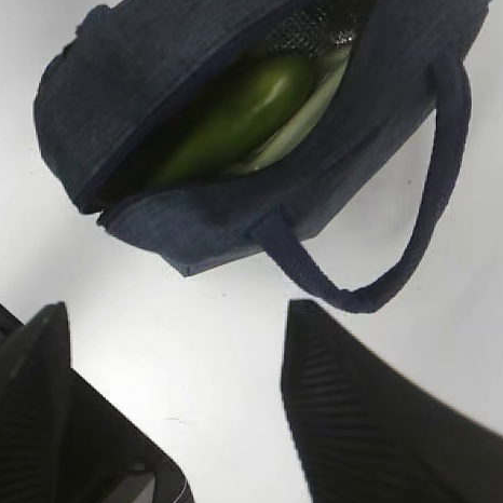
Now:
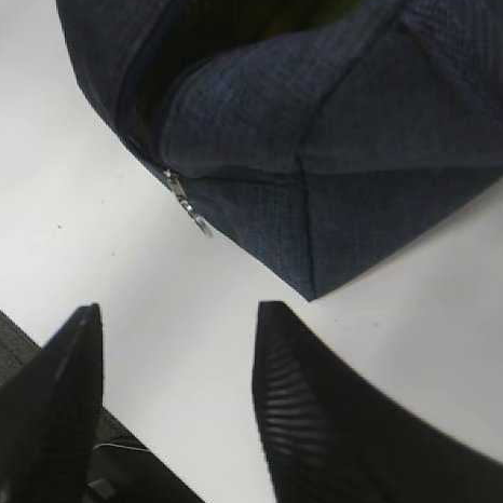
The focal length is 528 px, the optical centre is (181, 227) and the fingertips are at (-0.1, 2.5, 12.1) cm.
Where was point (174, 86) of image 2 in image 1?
[122, 205]
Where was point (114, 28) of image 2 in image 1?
[82, 154]
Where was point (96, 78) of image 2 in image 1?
[63, 176]
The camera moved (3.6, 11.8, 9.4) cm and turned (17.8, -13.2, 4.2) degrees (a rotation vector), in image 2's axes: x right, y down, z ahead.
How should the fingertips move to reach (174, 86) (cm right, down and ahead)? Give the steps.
In image 1: (122, 205)
Lens distortion: small
With the camera's turn undone = (122, 205) rotated by (-17.8, 13.2, -4.2) degrees = (250, 373)
Parallax in y = 373 - 86 = 287 px
Pixels from centre = 373 - 227 = 146 px
Depth = (focal length * move down - pixels from centre * move ahead) / parallax = (528 * 11.8 - 146 * 9.4) / 287 = (6230.4 - 1372.4) / 287 = 4858 / 287 = 16.9 cm
Right of the camera = (x - centre x) * depth / focal length = (174 - 181) * 16.9 / 528 = -0.2 cm
Down from the camera = (y - centre y) * depth / focal length = (86 - 227) * 16.9 / 528 = -4.5 cm
Offset = (right, down, depth) - fingertips = (-0.2, -4.5, 16.9) - (-0.1, 2.5, 12.1) = (-0.1, -7.0, 4.8) cm
Is that point where the fingertips would close? no
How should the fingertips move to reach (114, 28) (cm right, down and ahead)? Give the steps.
In image 1: (82, 154)
Lens distortion: small
With the camera's turn undone = (82, 154) rotated by (-17.8, 13.2, -4.2) degrees = (206, 323)
Parallax in y = 323 - 28 = 295 px
Pixels from centre = 323 - 227 = 96 px
Depth = (focal length * move down - pixels from centre * move ahead) / parallax = (528 * 11.8 - 96 * 9.4) / 295 = (6230.4 - 902.4) / 295 = 5328 / 295 = 18.1 cm
Right of the camera = (x - centre x) * depth / focal length = (114 - 181) * 18.1 / 528 = -2.3 cm
Down from the camera = (y - centre y) * depth / focal length = (28 - 227) * 18.1 / 528 = -6.8 cm
Offset = (right, down, depth) - fingertips = (-2.3, -6.8, 18.1) - (-0.1, 2.5, 12.1) = (-2.2, -9.3, 6.0) cm
Is that point where the fingertips would close? no
